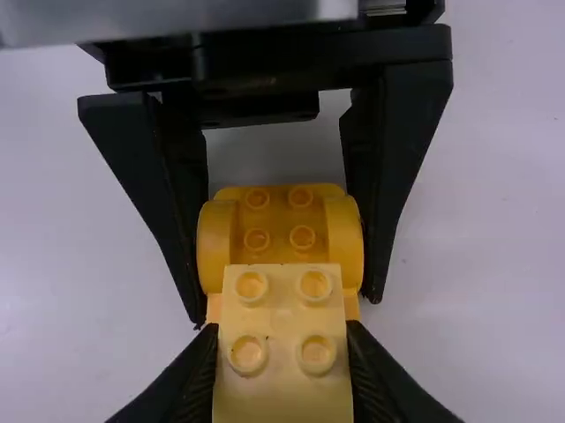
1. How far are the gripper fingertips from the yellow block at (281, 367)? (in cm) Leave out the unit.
1.3
